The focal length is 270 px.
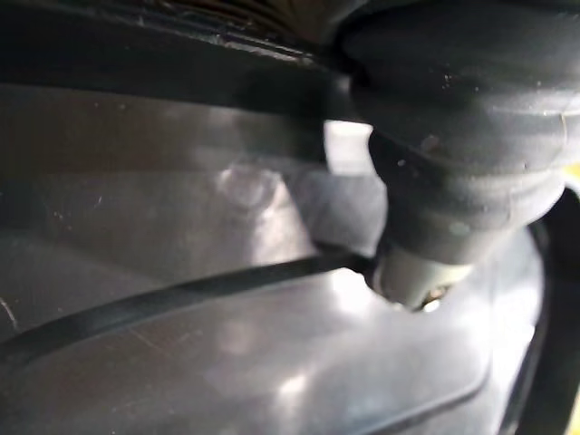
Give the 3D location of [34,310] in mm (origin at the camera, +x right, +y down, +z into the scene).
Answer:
(-77, 25, 80)

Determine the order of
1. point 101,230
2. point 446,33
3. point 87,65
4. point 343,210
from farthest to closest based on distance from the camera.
point 343,210
point 101,230
point 87,65
point 446,33

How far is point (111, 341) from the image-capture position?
0.292 feet

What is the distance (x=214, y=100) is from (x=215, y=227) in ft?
0.141

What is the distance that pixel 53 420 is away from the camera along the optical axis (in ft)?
0.270

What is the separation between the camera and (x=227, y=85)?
0.078 meters

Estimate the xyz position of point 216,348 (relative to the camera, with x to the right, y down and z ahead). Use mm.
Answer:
(-31, 46, 104)

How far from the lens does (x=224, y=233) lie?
0.336 feet

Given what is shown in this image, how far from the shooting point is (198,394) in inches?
3.97

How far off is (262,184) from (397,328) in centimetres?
10.1

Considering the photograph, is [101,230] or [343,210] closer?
[101,230]

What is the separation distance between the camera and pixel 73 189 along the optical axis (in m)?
0.081

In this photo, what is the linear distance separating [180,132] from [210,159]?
0.041 ft

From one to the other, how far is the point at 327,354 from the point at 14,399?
107 millimetres

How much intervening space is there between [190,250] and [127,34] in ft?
0.209

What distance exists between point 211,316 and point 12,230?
0.208 feet

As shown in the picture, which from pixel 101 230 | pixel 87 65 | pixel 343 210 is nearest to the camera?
pixel 87 65

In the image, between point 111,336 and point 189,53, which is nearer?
point 189,53

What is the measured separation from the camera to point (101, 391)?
8.8cm

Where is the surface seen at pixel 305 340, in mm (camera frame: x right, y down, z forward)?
(3, 50, 119)

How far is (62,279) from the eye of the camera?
3.25 inches

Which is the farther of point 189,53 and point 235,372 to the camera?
point 235,372

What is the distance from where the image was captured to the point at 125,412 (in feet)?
0.300
